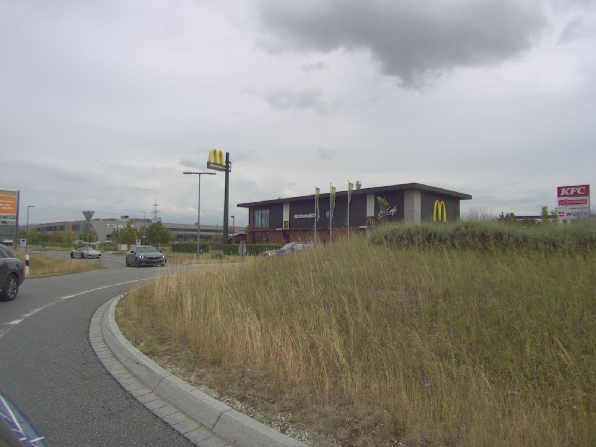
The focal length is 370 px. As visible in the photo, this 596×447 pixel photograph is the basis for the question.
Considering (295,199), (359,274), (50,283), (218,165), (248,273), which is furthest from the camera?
(218,165)

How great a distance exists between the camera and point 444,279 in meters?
5.97

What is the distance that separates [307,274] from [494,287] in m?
3.71

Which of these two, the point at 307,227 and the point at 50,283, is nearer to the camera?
the point at 50,283

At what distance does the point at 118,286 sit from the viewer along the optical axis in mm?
12157

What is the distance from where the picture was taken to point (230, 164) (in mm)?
78551

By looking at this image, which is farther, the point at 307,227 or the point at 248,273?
the point at 307,227

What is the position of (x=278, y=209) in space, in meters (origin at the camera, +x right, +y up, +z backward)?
(-3.70, 2.52, -69.58)

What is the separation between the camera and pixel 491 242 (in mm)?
8832

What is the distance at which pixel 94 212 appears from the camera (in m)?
24.1

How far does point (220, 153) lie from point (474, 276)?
73669 millimetres

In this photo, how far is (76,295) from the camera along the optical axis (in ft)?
32.5

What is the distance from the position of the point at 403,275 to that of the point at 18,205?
47.4 metres

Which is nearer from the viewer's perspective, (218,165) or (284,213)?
(284,213)

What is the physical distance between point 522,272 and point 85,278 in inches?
644

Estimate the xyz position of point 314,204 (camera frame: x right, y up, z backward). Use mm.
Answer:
(2565, 2754, -55539)

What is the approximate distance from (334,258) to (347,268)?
2.18 m

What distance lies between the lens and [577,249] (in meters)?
7.33

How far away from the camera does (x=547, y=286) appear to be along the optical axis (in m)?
5.62

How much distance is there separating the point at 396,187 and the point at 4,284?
146 feet

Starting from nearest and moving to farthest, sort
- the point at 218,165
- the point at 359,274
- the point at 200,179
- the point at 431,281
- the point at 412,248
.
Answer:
the point at 431,281 < the point at 359,274 < the point at 412,248 < the point at 200,179 < the point at 218,165

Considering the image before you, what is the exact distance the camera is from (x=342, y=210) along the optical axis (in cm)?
5780

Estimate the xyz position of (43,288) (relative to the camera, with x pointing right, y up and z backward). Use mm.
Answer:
(-8053, -2007, -11876)
